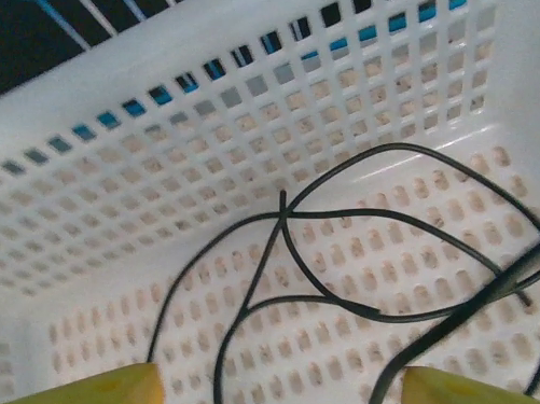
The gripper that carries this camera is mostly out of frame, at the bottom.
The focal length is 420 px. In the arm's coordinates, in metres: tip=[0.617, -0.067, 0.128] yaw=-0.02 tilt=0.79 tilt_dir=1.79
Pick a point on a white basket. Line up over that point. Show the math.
White basket: at (64, 234)
Going straight down, the gripper lands at: (332, 373)
Error right in the picture ≈ -0.118 m
Error up in the picture ≈ 0.060 m
Picture right, in the arm's axes = (cos(yaw), sin(yaw)) = (cos(-0.02), sin(-0.02)) = (1.000, -0.020)
Picture up, in the arm's axes = (-sin(yaw), cos(yaw)) = (0.020, 1.000)
Move = error right × picture right + error up × picture up = -0.118 × (1.000, -0.020) + 0.060 × (0.020, 1.000) = (-0.117, 0.062) m
Target = tip + move = (0.617, -0.067) + (-0.117, 0.062) = (0.500, -0.005) m
Length of the move = √((-0.117)² + 0.062²) = 0.132 m
Lined up to begin with (within 0.02 m)? 0.132 ≥ 0.02, so no
